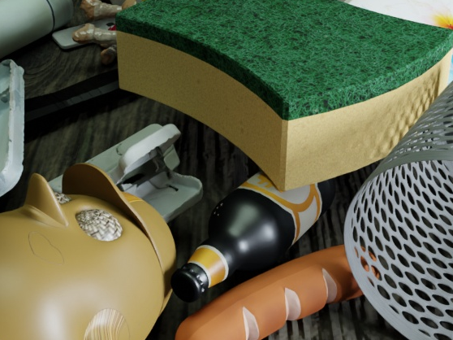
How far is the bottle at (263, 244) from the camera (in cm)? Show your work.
Edge pixels: (173, 292), (333, 182)
Actual span ≈ 14.5 cm
Span in the image = √((333 − 173)² + (292 − 182)²) = 194 px
Focal length ≈ 740 px
Distance from the camera = focal length × actual span ÷ span in the image = 740 × 14.5 ÷ 194 = 55.3 cm
